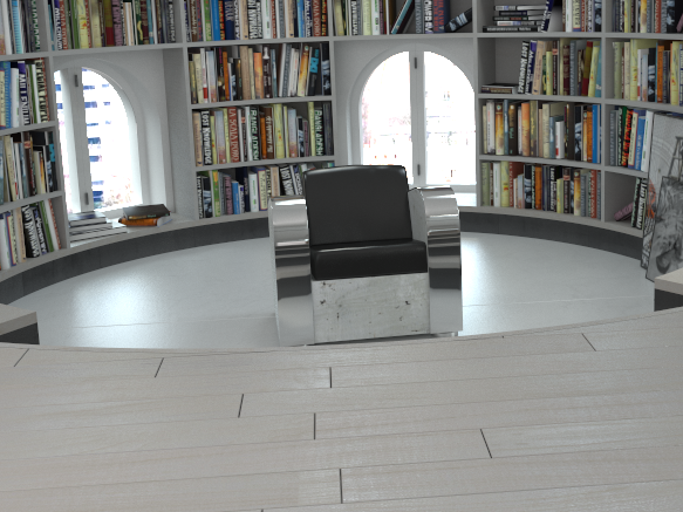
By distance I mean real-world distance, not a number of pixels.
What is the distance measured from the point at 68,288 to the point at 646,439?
443 centimetres

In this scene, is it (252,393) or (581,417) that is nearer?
(581,417)

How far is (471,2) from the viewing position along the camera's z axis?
666 cm

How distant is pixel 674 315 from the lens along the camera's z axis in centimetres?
261

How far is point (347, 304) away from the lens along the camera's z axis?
15.0 feet

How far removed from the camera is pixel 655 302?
360cm

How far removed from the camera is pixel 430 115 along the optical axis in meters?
31.0

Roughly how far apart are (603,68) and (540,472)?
443 cm

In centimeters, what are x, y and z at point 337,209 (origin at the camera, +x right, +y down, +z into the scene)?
(-2, -22, 496)

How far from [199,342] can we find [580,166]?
2.62 metres

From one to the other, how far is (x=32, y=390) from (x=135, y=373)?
221 mm

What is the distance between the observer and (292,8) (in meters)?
6.61

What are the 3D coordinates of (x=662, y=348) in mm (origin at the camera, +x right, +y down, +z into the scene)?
(746, 216, 2385)

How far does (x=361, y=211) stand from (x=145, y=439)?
301cm

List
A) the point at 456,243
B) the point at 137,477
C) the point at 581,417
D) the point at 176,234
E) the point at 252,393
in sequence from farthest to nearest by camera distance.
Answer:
the point at 176,234, the point at 456,243, the point at 252,393, the point at 581,417, the point at 137,477

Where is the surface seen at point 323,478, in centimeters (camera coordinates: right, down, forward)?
(-3, 39, 184)

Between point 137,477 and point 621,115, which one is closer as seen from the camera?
point 137,477

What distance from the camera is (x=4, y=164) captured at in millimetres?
5603

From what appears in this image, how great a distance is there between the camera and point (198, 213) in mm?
6625

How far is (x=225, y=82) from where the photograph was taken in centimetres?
658

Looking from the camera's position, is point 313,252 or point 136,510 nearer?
point 136,510

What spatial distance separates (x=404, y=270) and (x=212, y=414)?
250 centimetres

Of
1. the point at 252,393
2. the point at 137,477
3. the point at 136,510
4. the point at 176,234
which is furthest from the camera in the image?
the point at 176,234
